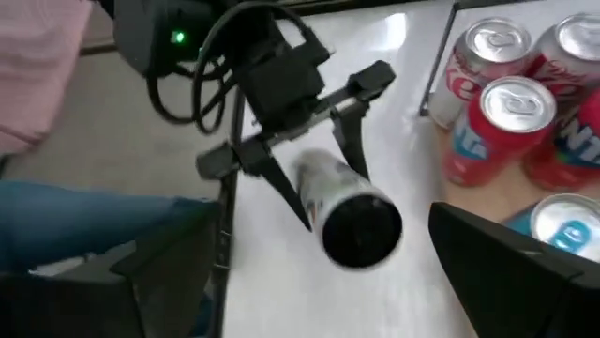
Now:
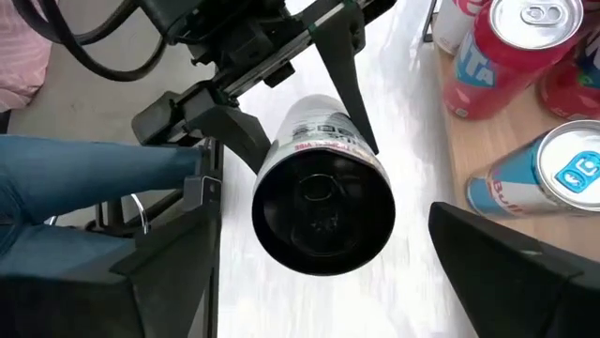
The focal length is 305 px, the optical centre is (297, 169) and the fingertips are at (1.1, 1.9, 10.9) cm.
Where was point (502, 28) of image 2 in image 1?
[491, 113]
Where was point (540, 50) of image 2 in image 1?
[523, 133]
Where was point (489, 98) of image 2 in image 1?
[482, 169]
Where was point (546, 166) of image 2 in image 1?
[540, 231]
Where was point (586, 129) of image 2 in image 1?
[569, 201]
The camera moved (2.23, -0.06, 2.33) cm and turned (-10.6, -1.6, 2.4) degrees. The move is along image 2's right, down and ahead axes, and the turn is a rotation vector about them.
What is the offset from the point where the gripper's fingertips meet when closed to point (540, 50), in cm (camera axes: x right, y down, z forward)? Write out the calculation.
Match in image 1: (523, 133)
Lens distortion: small, but there's too little parallax to triangulate reliably
Depth by eye ≈ 19.5 cm
Right of the camera ≈ 15.8 cm
Down from the camera ≈ -7.7 cm
From the fingertips = (right, down, depth) − fingertips = (15.8, -7.7, 19.5) − (1.1, 1.9, 10.9) = (14.7, -9.6, 8.6) cm
Between the fingers? no
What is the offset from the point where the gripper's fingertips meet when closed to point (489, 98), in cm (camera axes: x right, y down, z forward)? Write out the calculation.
Match in image 1: (482, 169)
Lens distortion: small
Without the rotation = (482, 169) rotated by (10.6, 1.6, -2.4) degrees = (496, 103)
Parallax in x = 496 − 489 = 7 px, too small to triangulate
Depth by eye ≈ 25.4 cm
Right of the camera ≈ 16.2 cm
Down from the camera ≈ -6.0 cm
From the fingertips = (right, down, depth) − fingertips = (16.2, -6.0, 25.4) − (1.1, 1.9, 10.9) = (15.1, -7.9, 14.5) cm
Between the fingers? no
